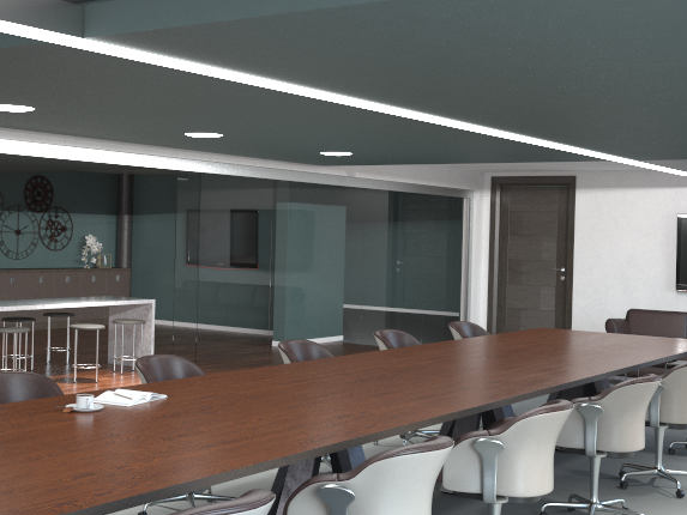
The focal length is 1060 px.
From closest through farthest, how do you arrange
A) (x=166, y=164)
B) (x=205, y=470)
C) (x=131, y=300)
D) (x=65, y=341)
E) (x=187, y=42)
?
(x=205, y=470) → (x=187, y=42) → (x=166, y=164) → (x=131, y=300) → (x=65, y=341)

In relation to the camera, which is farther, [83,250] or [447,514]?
[83,250]

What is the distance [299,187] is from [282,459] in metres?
6.57

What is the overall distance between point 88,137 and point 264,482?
9.20 feet

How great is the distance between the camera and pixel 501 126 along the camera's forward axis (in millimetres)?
5989

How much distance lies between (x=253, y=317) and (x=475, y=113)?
14.1ft

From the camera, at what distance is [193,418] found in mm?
3916

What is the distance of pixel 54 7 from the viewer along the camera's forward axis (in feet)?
11.1

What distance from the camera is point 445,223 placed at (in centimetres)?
1219

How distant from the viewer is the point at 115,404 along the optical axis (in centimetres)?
415

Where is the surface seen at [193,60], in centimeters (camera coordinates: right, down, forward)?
(-56, -73, 390)

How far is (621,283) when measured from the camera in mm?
11918

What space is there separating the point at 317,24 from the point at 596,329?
31.1 ft

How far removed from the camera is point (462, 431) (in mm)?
5927

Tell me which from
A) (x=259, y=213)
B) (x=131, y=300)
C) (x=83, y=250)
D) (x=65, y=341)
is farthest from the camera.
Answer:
(x=83, y=250)

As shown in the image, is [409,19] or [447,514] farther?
[447,514]

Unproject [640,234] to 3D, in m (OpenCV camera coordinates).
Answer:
(3.23, -0.26, 11.80)

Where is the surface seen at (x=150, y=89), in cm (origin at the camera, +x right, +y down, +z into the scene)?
(-87, -76, 472)

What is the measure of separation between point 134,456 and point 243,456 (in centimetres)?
33

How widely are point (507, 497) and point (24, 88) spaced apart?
276cm

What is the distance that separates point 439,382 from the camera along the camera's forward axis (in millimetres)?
5136

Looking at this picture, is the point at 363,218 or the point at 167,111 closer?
the point at 167,111

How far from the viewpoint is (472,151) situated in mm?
7769
